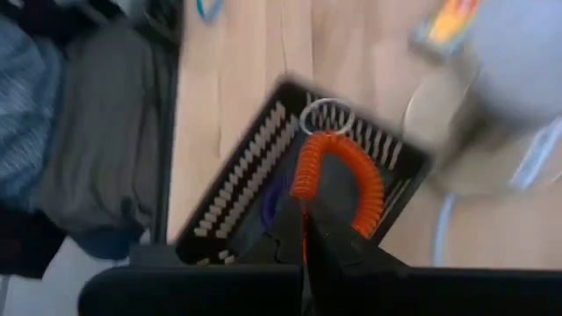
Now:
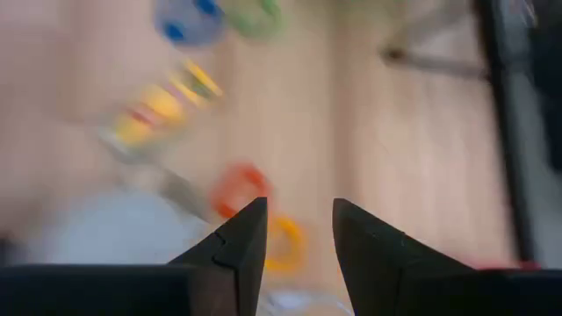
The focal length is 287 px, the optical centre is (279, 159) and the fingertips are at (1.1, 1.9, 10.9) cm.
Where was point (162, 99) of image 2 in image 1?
out of view
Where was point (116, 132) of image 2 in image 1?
[428, 26]
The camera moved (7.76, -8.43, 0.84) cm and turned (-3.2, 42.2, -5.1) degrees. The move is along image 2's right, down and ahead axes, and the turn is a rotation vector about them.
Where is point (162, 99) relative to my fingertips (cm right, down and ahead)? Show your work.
In image 1: out of view, so can't triangulate
Estimated depth ≈ 23.0 cm
Right of the camera = (x - centre x) · depth / focal length = (162 - 279) · 23.0 / 287 = -9.4 cm
Down from the camera = (y - centre y) · depth / focal length = (99 - 159) · 23.0 / 287 = -4.8 cm
Offset = (right, down, depth) - fingertips = (-9.4, -4.8, 23.0) - (1.1, 1.9, 10.9) = (-10.5, -6.7, 12.1) cm
Between the fingers? no
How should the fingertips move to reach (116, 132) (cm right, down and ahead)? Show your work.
In image 1: (428, 26)
Lens distortion: small
Corrected for the turn = (428, 26) rotated by (3.2, -42.2, 5.1) degrees = (216, 23)
Shift in y = 23 - 132 = -109 px
Pixels from centre = 23 - 159 = -136 px
Depth = (focal length · move down - pixels from centre · move ahead) / shift = (287 · (-8.43) - (-136) · 0.84) / (-109) = (-2419.41 - (-114.24)) / (-109) = -2305.17 / (-109) = 21.1 cm
Right of the camera ≈ -12.1 cm
Down from the camera ≈ -2.0 cm
Offset = (right, down, depth) - fingertips = (-12.1, -2.0, 21.1) - (1.1, 1.9, 10.9) = (-13.2, -3.9, 10.2) cm
Between the fingers? no
